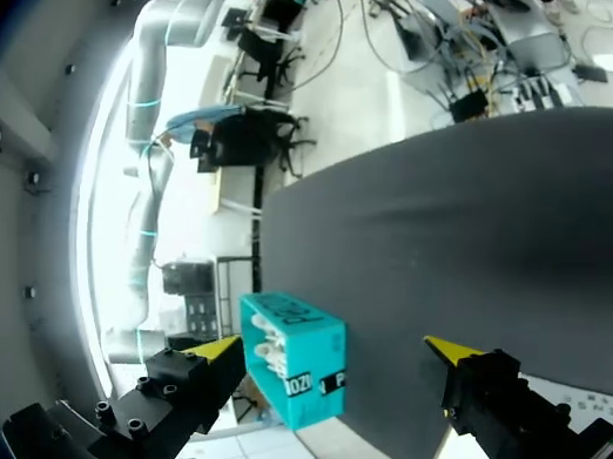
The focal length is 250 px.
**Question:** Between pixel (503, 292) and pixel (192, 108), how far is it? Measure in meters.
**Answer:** Measured in 3D, the distance from pixel (192, 108) to pixel (503, 292) is 3.81 metres.

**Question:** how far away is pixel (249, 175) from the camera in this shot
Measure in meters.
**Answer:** Pixel (249, 175) lies at roughly 3.38 metres from the camera.

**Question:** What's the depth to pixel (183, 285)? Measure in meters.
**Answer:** The image puts pixel (183, 285) at a depth of 2.53 metres.

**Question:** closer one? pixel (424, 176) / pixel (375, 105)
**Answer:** In this photo, of pixel (424, 176) and pixel (375, 105), the one closer to the camera is pixel (424, 176).

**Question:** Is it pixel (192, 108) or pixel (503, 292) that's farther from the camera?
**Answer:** As for pixel (192, 108) and pixel (503, 292), the farther away is pixel (192, 108).

